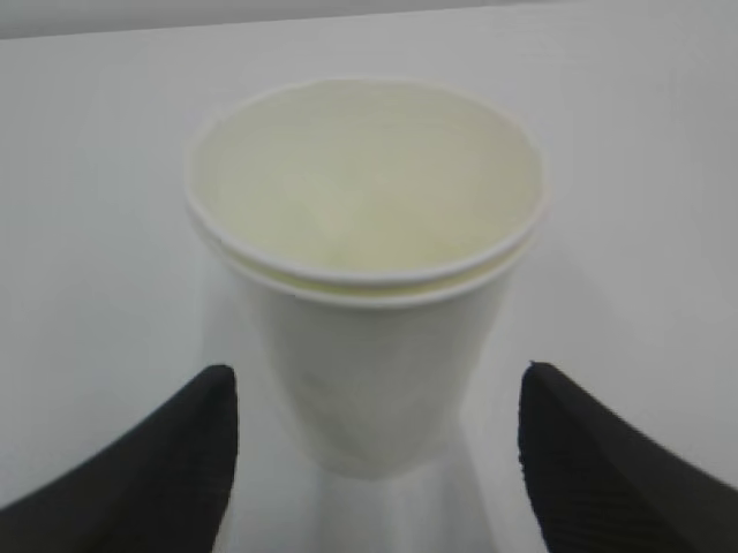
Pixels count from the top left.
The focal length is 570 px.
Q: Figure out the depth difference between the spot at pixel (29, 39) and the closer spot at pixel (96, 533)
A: 31.9 centimeters
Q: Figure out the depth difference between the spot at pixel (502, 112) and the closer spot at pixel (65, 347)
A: 10.8 centimeters
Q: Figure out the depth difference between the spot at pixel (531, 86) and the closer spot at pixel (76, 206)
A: 7.9 centimeters
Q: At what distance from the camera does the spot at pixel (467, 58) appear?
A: 35.1 centimeters
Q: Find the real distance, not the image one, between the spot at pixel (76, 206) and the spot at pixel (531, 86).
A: 24.1 centimeters
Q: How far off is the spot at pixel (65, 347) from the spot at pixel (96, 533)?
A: 13.9 centimeters
